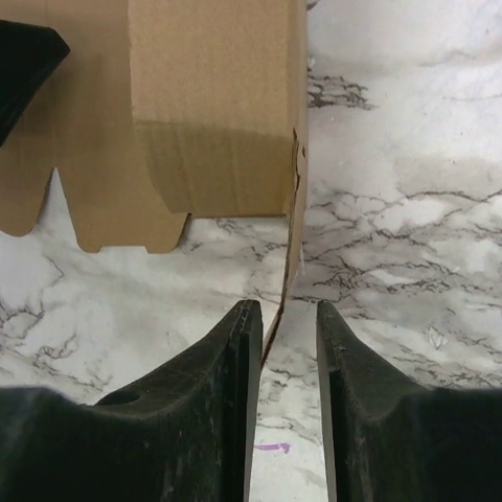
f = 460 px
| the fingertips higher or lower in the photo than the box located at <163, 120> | lower |
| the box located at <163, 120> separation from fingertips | 7 cm |
